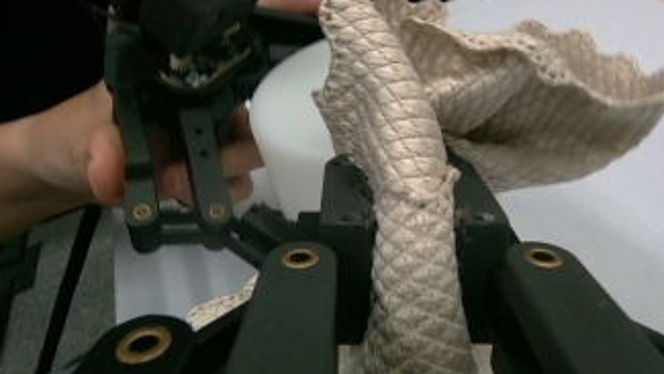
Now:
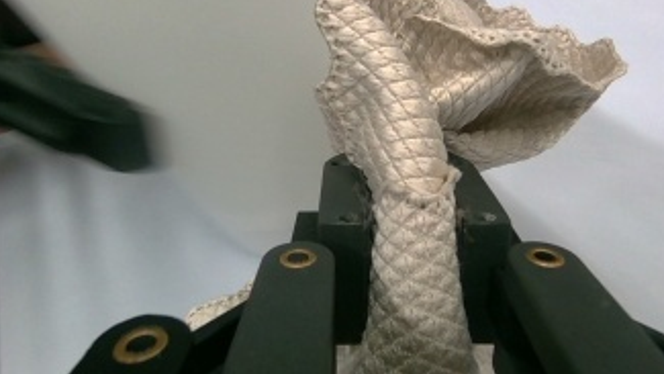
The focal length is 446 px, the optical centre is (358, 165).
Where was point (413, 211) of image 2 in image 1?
moved
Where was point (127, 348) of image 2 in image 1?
on the gripper
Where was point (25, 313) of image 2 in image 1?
out of view
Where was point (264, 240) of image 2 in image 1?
hidden
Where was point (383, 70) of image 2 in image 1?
moved
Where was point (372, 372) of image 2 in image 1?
moved
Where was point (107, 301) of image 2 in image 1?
out of view
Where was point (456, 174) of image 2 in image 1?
on the gripper
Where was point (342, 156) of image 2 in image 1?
on the gripper
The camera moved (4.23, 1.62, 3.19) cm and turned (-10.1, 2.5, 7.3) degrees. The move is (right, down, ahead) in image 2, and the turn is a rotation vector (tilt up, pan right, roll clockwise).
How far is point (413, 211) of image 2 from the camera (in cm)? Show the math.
Same point in image 1: it moved, so can't triangulate
Estimated depth ≈ 7.9 cm
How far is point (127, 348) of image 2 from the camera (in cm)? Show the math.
Same point in image 1: it moves with the camera, so can't triangulate
Estimated depth ≈ 5.6 cm
